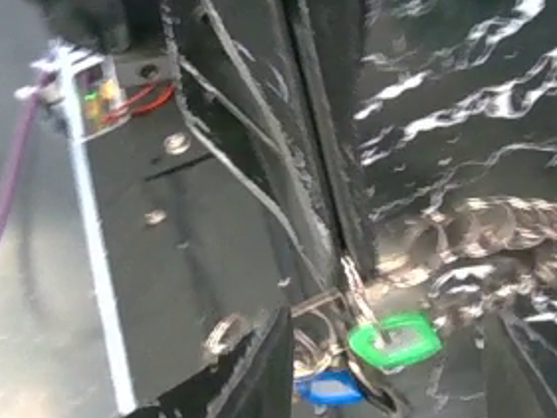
Estimate the distance between the camera and the point at x=44, y=98.
A: 62.5 cm B: 109.7 cm
A

I want to know how far the point at x=169, y=335 is from the camera.
A: 52.6 cm B: 24.2 cm C: 11.1 cm
A

which one is more distant the point at x=213, y=90 or the point at x=532, y=109
A: the point at x=532, y=109 B: the point at x=213, y=90
A

